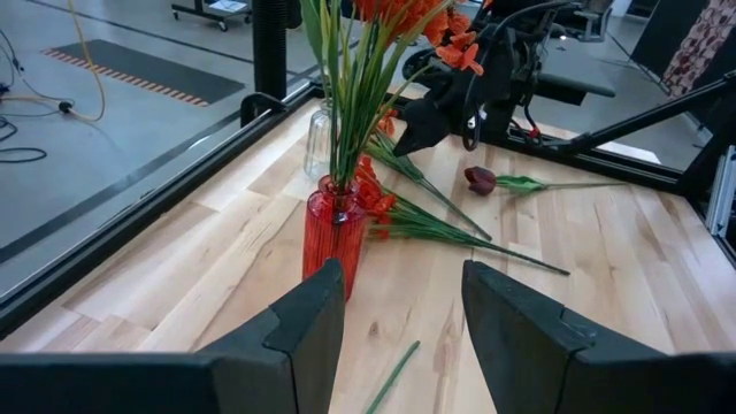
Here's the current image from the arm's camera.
- Depth-wise, the spot at pixel x=669, y=284 or the spot at pixel x=77, y=198: which comes first?
= spot at pixel x=669, y=284
- Can you estimate how far the spot at pixel x=337, y=274 is from the spot at pixel x=77, y=198? Use m.
= 2.00
- The spot at pixel x=78, y=67 from the spot at pixel x=84, y=47, distance? Use m.
= 0.32
- Can you tell how far the spot at pixel x=337, y=274 is from the camera? Use m.
= 0.10
- Depth of the spot at pixel x=78, y=67 from the viewer? Use m.
= 2.59
- What's the depth of the spot at pixel x=201, y=59 in this frame? Use m.
= 3.02
- Estimate the distance between the camera and the spot at pixel x=84, y=47. Use m.
= 2.79
- How far away from the viewer does the spot at pixel x=214, y=31 sit? Use m.
= 3.58
